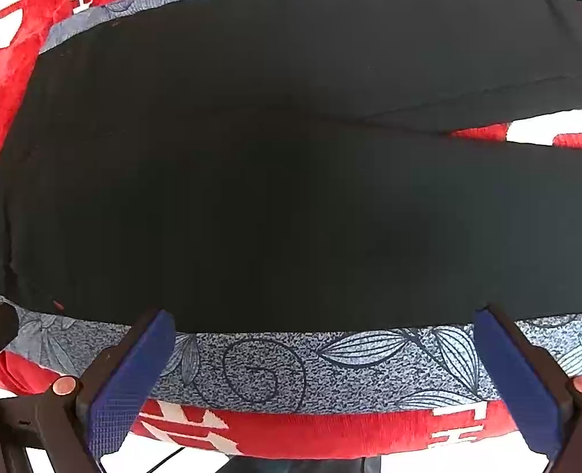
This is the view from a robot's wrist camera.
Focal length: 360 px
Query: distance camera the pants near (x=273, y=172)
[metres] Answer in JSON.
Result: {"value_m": 0.216}
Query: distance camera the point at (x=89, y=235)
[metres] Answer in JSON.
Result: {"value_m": 0.230}
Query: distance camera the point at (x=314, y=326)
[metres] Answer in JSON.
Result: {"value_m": 0.203}
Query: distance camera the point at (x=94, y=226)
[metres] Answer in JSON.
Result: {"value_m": 0.230}
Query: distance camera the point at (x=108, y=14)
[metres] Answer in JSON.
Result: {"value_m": 0.278}
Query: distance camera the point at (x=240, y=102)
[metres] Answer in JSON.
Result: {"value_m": 0.229}
